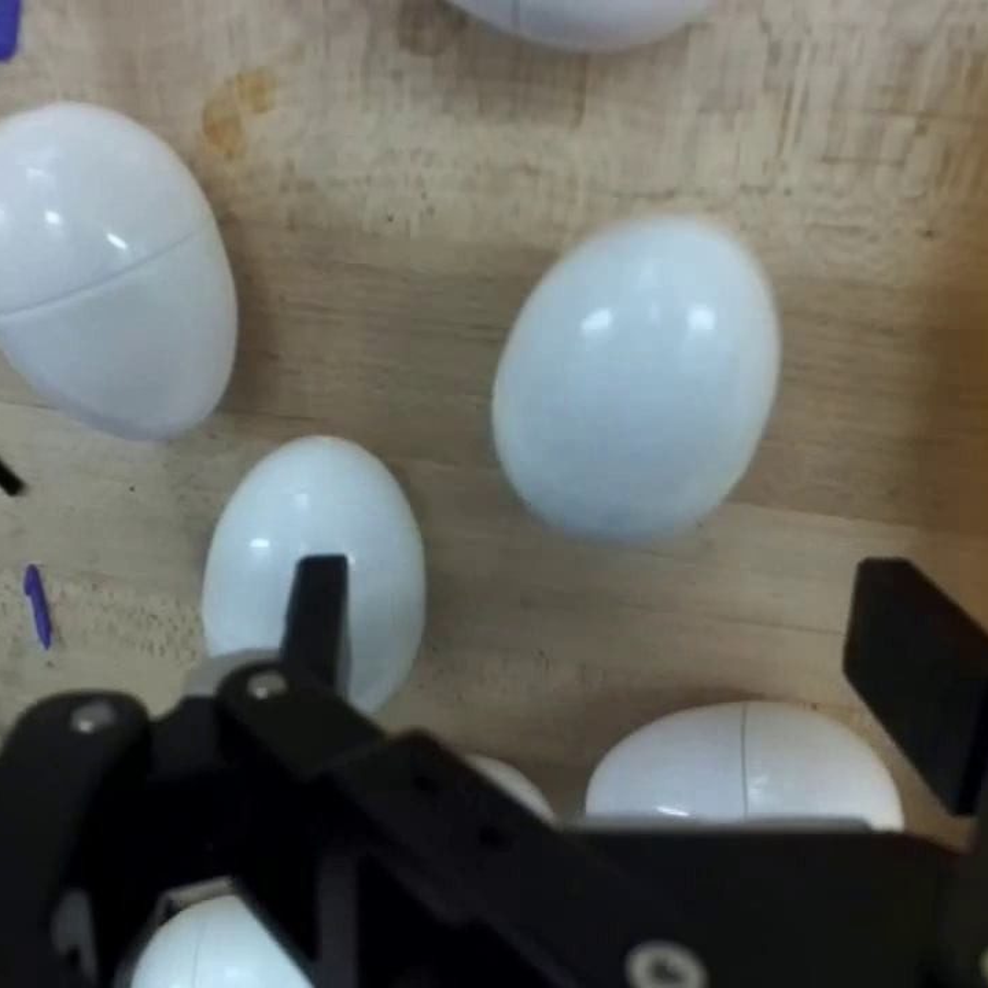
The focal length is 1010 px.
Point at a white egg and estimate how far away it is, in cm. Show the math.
Pixel: (638, 368)
Endpoints: (513, 329), (765, 423)
Size in the image = √((765 − 513)² + (423 − 329)²) = 269 px
Actual size ≈ 4.1 cm
Depth = focal length × actual size ÷ size in the image = 1010 × 4.1 ÷ 269 = 15.4 cm
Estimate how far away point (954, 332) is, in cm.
18.0
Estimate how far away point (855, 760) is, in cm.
19.7
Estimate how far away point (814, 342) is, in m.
0.186
